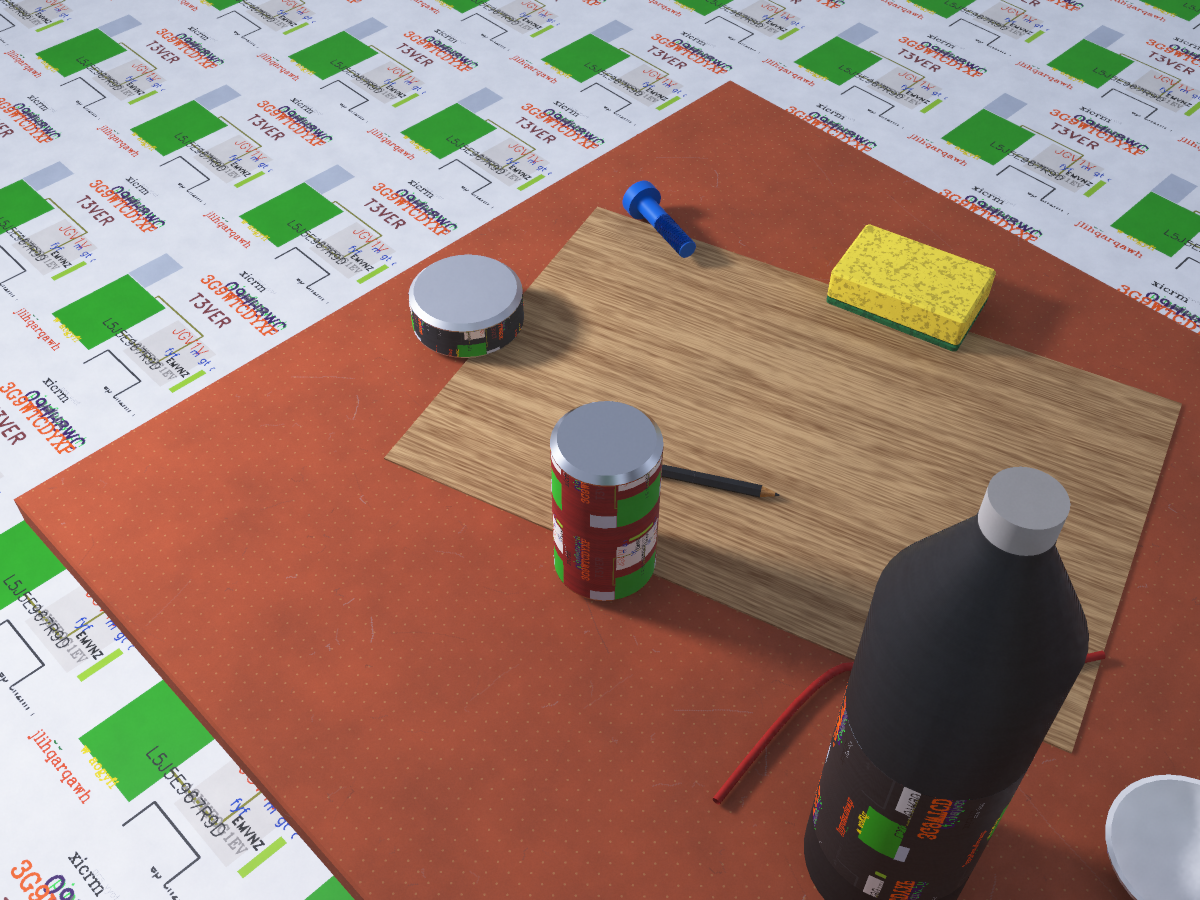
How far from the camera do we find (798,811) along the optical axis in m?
0.73

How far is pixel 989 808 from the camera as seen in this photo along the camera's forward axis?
22.78 inches

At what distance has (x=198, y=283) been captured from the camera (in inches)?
91.96

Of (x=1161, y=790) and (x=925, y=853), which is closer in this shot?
(x=925, y=853)

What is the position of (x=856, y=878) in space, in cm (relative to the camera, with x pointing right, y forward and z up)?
(12.9, 65.0, -21.6)

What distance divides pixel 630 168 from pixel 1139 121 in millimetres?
1968

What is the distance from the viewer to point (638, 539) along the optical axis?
2.544 ft

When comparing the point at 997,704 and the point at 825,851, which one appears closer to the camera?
the point at 997,704

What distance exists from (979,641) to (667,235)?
1.943 ft

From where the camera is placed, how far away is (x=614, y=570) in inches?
31.06

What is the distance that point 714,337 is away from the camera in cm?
97.8

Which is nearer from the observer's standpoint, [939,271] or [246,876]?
[939,271]

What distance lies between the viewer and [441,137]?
263.6cm

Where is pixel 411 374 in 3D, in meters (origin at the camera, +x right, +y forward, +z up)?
(-0.139, 0.952, 0.056)

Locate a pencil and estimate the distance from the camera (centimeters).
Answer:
(716, 482), 87.3 centimeters

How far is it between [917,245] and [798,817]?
478mm

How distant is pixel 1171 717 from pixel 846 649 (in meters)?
0.19

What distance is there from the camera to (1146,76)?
2.80m

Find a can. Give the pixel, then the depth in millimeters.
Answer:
(605, 498), 736 millimeters
